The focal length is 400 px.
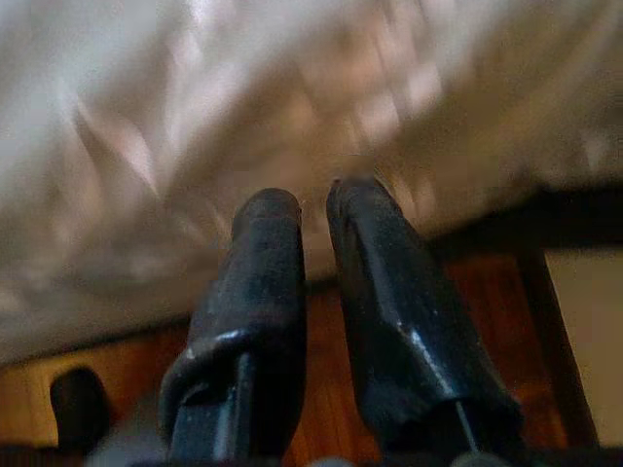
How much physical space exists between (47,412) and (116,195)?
727 millimetres

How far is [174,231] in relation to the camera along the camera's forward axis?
161 mm

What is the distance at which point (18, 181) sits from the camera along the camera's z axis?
125 mm

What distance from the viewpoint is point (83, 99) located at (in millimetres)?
126

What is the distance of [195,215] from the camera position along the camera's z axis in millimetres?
157

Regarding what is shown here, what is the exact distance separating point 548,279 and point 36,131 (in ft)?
2.404

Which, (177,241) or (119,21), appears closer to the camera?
(119,21)

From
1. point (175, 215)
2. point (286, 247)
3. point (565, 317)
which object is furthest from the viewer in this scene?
point (565, 317)

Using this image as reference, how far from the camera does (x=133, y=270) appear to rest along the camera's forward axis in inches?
7.01

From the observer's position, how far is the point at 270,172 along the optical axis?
0.484 ft

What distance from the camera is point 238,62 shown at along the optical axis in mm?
127

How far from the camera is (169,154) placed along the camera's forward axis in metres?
0.132

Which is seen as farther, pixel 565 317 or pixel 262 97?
pixel 565 317

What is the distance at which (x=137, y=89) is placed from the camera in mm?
129

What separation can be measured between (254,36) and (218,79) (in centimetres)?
1.8

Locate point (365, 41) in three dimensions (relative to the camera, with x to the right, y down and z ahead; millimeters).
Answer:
(17, -62, 128)

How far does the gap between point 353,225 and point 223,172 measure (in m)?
0.081

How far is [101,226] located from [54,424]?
0.718 metres

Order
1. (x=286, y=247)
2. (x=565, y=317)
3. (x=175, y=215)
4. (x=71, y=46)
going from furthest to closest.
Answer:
(x=565, y=317) → (x=175, y=215) → (x=71, y=46) → (x=286, y=247)

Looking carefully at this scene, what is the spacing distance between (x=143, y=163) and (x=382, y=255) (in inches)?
3.89

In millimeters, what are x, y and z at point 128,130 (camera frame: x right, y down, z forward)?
(-61, -33, 130)

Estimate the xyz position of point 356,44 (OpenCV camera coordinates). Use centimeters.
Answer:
(1.5, -6.1, 12.7)
